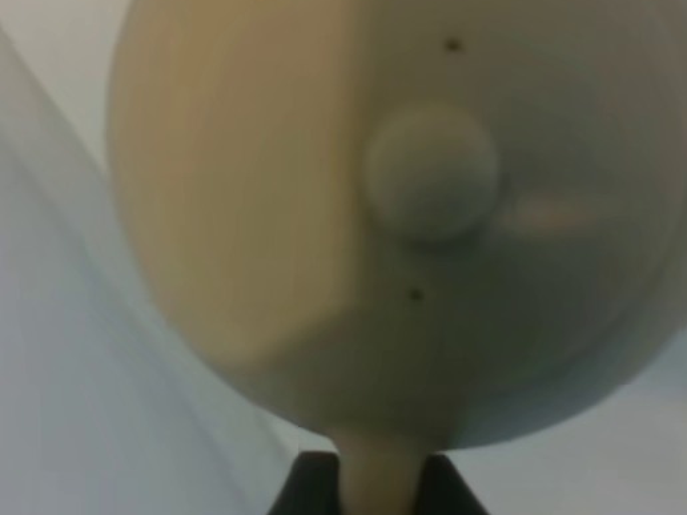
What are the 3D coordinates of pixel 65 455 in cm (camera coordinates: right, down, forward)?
(-10.9, 7.8, 31.7)

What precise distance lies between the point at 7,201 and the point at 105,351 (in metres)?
0.07

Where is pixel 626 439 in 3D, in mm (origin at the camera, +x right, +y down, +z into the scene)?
(79, 51, 226)

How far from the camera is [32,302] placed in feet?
1.09

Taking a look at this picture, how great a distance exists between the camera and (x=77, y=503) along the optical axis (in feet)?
1.03

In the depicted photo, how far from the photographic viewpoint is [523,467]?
25.7 centimetres

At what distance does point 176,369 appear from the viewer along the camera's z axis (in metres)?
0.35

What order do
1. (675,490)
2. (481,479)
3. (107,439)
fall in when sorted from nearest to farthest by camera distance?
(675,490) → (481,479) → (107,439)

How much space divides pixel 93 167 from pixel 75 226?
40mm

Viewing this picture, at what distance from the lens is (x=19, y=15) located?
295mm

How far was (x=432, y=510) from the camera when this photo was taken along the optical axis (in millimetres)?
100

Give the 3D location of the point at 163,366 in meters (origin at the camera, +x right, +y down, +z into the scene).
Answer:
(-0.078, 0.047, 0.348)

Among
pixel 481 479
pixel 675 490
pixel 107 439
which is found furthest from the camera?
pixel 107 439

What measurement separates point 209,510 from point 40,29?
0.669 ft

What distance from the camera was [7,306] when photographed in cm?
32.8

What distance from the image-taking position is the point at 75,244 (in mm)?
346

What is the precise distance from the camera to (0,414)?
1.024ft

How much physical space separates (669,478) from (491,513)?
7.2cm

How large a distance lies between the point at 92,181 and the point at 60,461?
11.0cm

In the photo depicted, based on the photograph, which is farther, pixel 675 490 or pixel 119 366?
pixel 119 366

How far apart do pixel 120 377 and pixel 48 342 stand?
32 millimetres

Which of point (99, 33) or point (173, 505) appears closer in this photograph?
point (99, 33)
